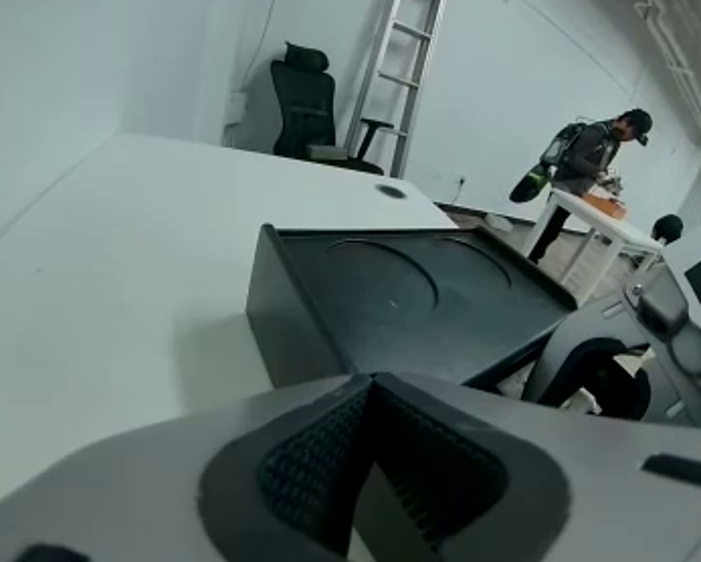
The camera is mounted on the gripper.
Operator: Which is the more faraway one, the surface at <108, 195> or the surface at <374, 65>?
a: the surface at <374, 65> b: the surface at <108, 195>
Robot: a
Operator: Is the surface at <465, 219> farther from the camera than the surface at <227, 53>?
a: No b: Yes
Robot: b
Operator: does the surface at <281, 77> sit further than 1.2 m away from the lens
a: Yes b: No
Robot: a
